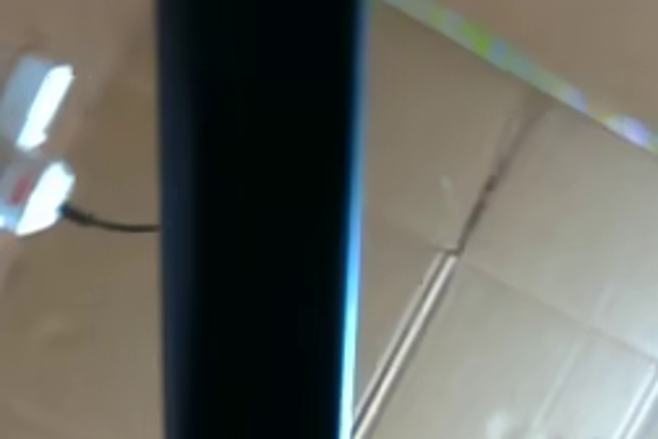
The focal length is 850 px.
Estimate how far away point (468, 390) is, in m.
1.006
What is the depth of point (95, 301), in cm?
96.5
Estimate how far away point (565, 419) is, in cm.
101.8
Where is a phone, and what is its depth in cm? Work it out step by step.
Position in the image: (257, 176)
Endpoints: (163, 253), (356, 253)
Size in pixels = 356 - 163 = 193 px
Actual size ≈ 1.2 cm
Depth = focal length · actual size / size in pixels = 850 · 1.2 / 193 = 5.3 cm
